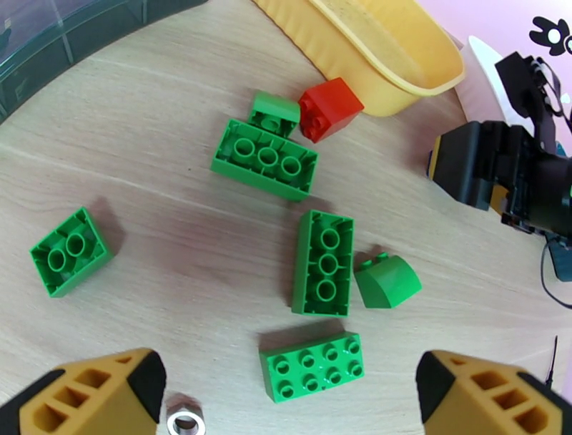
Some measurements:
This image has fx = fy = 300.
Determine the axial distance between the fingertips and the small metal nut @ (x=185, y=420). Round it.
Approximately 2 cm.

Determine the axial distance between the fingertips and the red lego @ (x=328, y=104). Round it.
Approximately 16 cm.

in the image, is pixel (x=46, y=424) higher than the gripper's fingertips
No.

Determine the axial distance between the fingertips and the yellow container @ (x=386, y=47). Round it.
Approximately 29 cm.

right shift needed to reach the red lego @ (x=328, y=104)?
Yes.

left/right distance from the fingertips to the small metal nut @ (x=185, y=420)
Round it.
7 cm left.

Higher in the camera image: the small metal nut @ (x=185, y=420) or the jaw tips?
The jaw tips.

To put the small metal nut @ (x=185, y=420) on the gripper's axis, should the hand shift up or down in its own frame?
Down.

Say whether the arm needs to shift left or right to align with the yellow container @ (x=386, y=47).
Right.

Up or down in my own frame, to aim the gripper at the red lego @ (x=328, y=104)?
Up.

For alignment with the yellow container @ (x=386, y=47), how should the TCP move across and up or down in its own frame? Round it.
11 cm right, 13 cm up.

